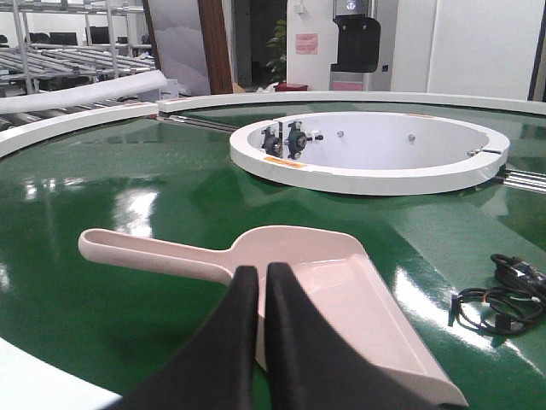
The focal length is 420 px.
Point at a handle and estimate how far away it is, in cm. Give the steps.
Location: (107, 247)
Edge pixels: (79, 242), (227, 267)
Size in pixels = sqrt((227 - 79)^2 + (267 - 242)^2) = 150 px
Physical size ≈ 12.0 cm
Depth = focal length * physical size / size in pixels = 420 * 12.0 / 150 = 33.6 cm
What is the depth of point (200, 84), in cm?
208.8
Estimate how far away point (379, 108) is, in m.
1.565
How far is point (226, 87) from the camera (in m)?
2.039
